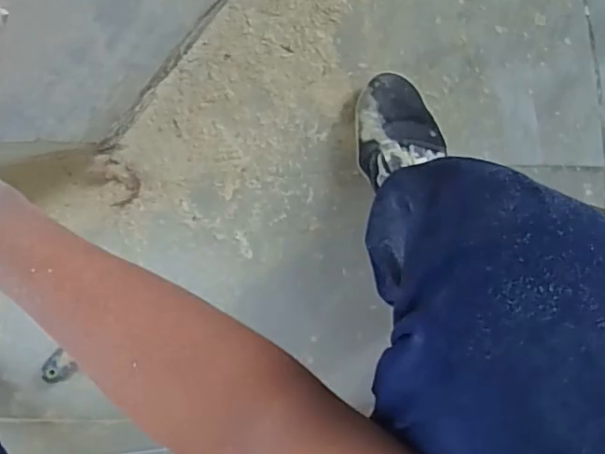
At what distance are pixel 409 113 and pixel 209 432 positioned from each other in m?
0.443

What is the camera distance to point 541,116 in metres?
0.663

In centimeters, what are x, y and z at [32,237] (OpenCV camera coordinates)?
(-14.8, 0.3, 29.2)

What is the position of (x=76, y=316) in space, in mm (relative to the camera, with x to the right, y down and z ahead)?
(-120, 47, 287)

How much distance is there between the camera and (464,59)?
0.653 metres

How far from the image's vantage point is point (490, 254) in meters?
0.211

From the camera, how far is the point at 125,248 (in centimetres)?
67.8

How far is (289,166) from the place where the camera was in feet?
2.197

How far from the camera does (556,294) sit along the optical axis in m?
0.184

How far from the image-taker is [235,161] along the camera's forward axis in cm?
66.6

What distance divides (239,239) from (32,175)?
271 millimetres

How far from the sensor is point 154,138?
2.158 feet

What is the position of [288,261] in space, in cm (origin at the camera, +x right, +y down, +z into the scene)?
(-1.7, 4.1, 68.4)

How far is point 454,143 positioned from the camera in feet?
2.192
